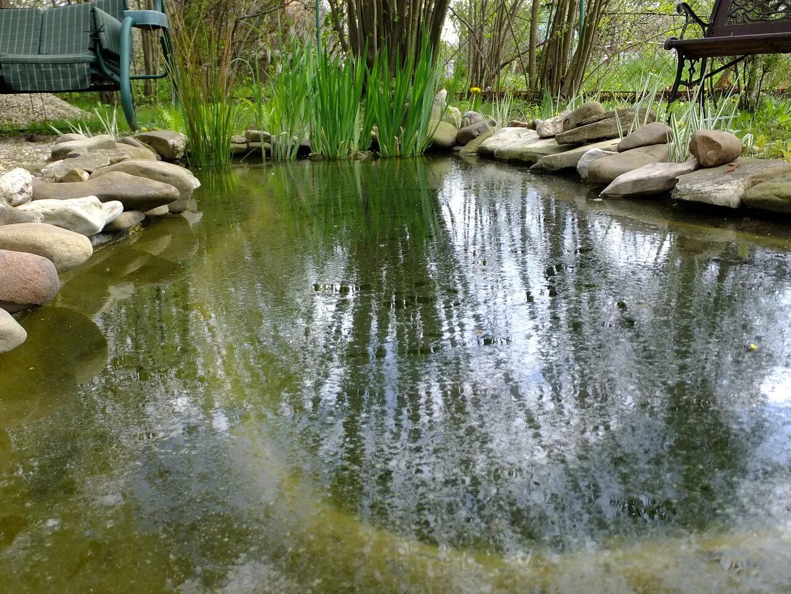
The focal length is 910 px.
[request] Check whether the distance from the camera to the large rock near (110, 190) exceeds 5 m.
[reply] no
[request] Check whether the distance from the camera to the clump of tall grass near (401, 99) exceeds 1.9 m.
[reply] yes
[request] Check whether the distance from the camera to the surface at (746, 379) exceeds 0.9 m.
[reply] yes
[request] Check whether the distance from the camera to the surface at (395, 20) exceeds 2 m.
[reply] yes
